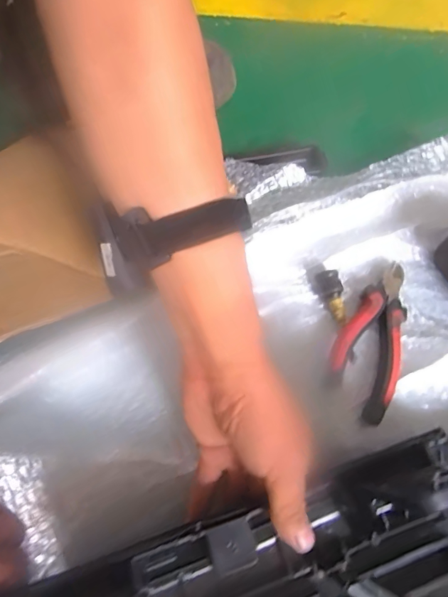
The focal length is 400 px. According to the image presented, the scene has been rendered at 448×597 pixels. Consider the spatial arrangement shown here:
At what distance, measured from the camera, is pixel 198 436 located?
0.884 ft

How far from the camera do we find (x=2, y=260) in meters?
0.38

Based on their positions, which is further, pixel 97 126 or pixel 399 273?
pixel 399 273

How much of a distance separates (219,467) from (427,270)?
0.929ft

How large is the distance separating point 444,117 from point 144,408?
49.5 cm

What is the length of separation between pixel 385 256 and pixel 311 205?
9.5 centimetres

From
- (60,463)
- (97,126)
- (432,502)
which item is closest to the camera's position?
(432,502)

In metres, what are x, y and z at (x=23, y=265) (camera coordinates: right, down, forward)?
(-0.188, -0.031, 0.377)

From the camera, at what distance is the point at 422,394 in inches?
14.10

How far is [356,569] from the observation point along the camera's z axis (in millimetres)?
271

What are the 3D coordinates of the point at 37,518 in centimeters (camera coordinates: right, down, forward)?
(-14.1, 16.6, 30.4)

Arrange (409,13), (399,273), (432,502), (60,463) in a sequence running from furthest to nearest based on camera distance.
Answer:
(409,13) > (399,273) > (60,463) > (432,502)

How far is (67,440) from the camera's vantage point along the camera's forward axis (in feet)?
1.07

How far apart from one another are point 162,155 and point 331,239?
24.1 cm

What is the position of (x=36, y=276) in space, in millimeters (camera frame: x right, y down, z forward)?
(-172, -20, 370)

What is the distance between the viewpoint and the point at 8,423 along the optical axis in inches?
12.80

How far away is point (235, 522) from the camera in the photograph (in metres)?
0.26

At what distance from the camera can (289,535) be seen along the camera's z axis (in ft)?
0.78

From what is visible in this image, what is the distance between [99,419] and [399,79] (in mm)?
556

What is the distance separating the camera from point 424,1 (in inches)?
23.01

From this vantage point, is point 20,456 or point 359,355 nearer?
point 20,456

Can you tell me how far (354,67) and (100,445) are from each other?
1.898 feet
